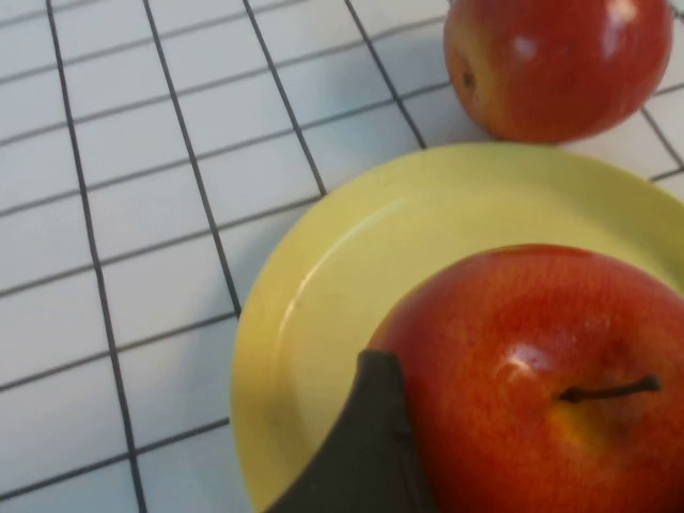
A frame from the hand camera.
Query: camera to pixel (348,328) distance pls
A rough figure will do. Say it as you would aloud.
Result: Two hundred forty-nine millimetres
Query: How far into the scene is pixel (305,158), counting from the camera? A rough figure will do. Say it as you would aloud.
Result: Two hundred ninety-three millimetres
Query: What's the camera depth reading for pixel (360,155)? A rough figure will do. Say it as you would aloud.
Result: Two hundred ninety millimetres
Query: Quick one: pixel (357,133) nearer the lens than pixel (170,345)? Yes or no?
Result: No
